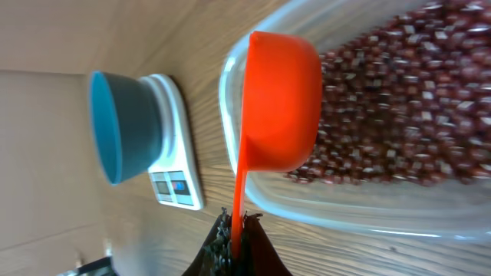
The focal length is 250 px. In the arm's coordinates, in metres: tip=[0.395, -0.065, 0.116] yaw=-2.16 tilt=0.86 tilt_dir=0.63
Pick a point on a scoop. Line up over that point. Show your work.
Scoop: at (281, 96)
Where the gripper would land: (352, 175)
Offset right in the image ≈ 0.005 m (measured parallel to the ground, though from here the point appears left of the landing spot)
Offset up in the image ≈ 0.049 m
Image right, in the arm's axes = (cos(yaw), sin(yaw)) = (cos(-2.16), sin(-2.16)) = (-0.556, -0.831)
Image up, in the arm's axes = (-sin(yaw), cos(yaw)) = (0.831, -0.556)
Move = offset right · image right + offset up · image up = 0.005 · (-0.556, -0.831) + 0.049 · (0.831, -0.556) = (0.038, -0.031) m
New position = tip + move = (0.395, -0.065) + (0.038, -0.031) = (0.433, -0.096) m
Distance to move = √(0.038² + (-0.031)²) = 0.049 m
Already lined up (within 0.02 m)? 0.049 ≥ 0.02, so no
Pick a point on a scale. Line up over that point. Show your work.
Scale: at (173, 172)
Where the gripper would land: (352, 175)
Offset right in the image ≈ -0.289 m
Offset up in the image ≈ -0.070 m
Image right, in the arm's axes = (cos(yaw), sin(yaw)) = (cos(-2.16), sin(-2.16)) = (-0.556, -0.831)
Image up, in the arm's axes = (-sin(yaw), cos(yaw)) = (0.831, -0.556)
Move = offset right · image right + offset up · image up = -0.289 · (-0.556, -0.831) + (-0.070) · (0.831, -0.556) = (0.103, 0.279) m
New position = tip + move = (0.395, -0.065) + (0.103, 0.279) = (0.498, 0.214) m
Distance to move = √(0.103² + 0.279²) = 0.297 m
Already lined up (within 0.02 m)? 0.297 ≥ 0.02, so no
